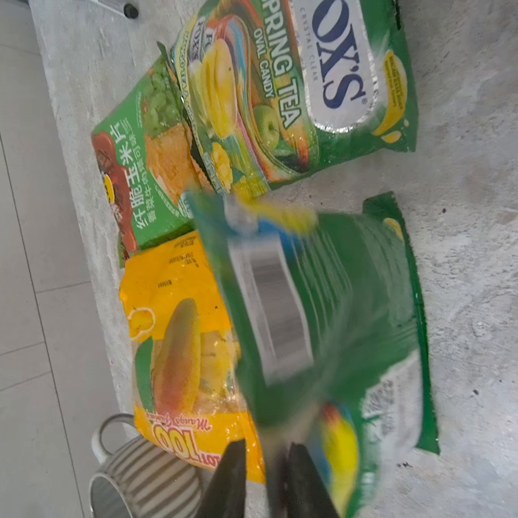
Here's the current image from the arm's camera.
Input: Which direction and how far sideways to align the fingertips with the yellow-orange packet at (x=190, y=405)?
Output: left: 4.8 centimeters
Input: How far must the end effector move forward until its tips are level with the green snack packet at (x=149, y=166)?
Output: 22.3 centimeters
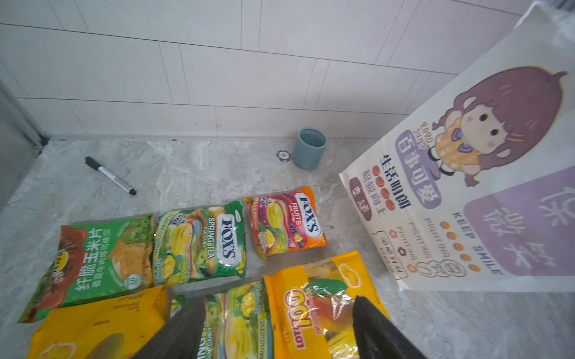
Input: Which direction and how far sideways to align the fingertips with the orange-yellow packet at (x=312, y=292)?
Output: right: 5.1 centimeters
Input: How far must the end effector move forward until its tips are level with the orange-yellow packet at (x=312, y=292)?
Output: 13.0 centimeters
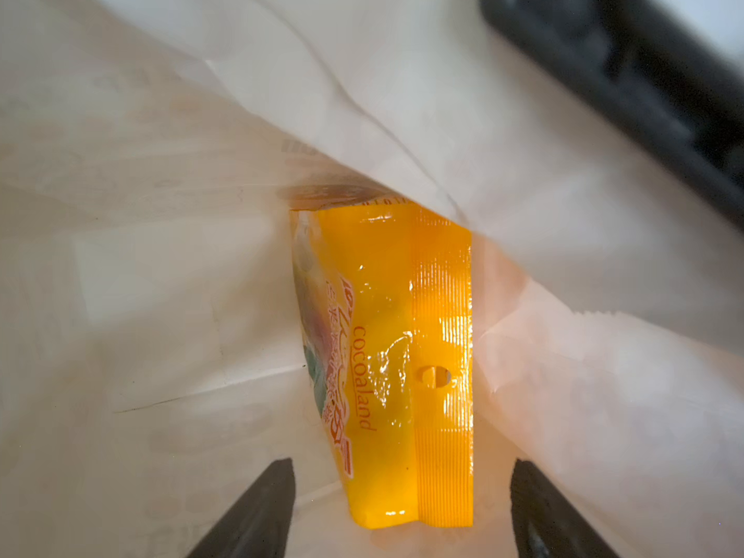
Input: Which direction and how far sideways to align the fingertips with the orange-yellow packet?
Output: right: 0.3 centimeters
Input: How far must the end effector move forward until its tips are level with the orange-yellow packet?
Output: 4.2 centimeters
